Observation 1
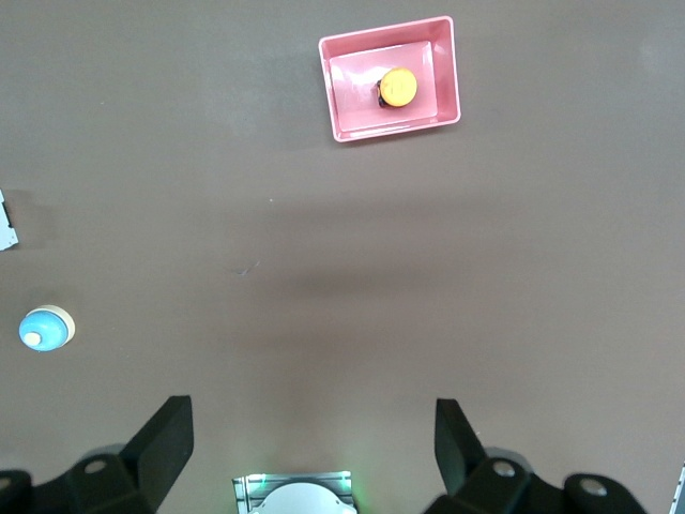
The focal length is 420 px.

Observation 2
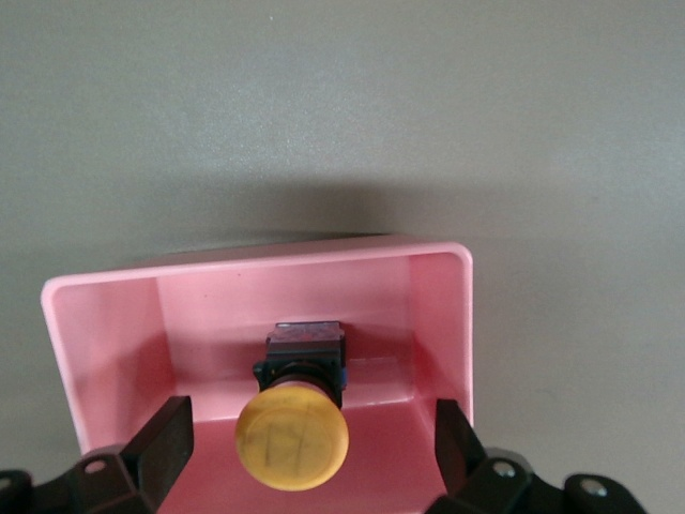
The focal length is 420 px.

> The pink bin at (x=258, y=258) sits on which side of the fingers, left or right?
Left
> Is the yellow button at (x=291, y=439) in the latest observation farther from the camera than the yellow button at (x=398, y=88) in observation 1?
No
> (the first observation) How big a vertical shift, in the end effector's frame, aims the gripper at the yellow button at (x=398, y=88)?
Up by 0.21m
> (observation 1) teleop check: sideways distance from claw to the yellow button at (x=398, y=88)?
Right by 0.07m
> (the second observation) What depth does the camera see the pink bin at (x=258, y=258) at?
0.15m
